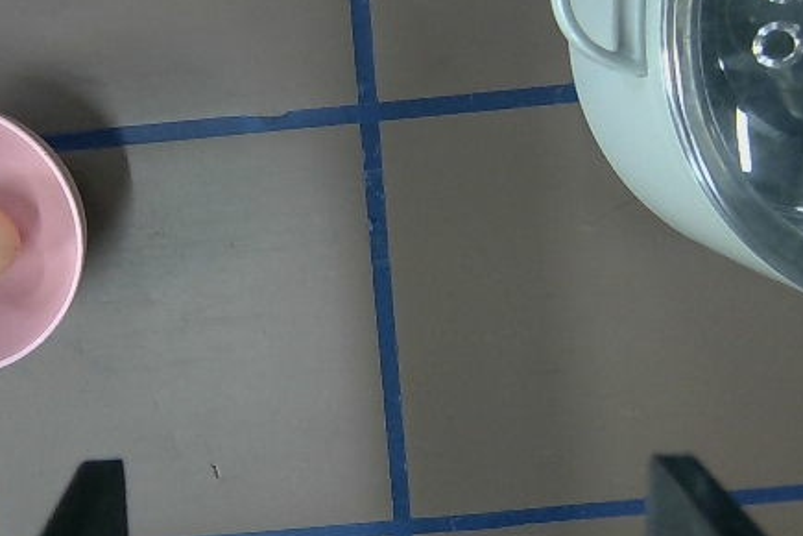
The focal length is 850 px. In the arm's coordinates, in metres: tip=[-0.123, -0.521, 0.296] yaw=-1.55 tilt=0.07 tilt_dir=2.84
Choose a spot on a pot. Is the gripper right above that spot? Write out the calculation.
Pot: at (693, 12)
Spot straight below the gripper: (350, 186)
Gap right in the image: about 0.122 m
Gap up in the image: about 0.087 m
Image right, in the arm's axes = (cos(yaw), sin(yaw)) = (cos(-1.55), sin(-1.55)) = (0.021, -1.000)
Image up, in the arm's axes = (-sin(yaw), cos(yaw)) = (1.000, 0.021)
Move = gap right * image right + gap up * image up = 0.122 * (0.021, -1.000) + 0.087 * (1.000, 0.021) = (0.090, -0.120) m
New position = tip + move = (-0.123, -0.521) + (0.090, -0.120) = (-0.033, -0.641) m
Length of the move = sqrt(0.090^2 + (-0.120)^2) = 0.150 m
Lined up (within 0.02 m)? 0.150 >= 0.02, so no
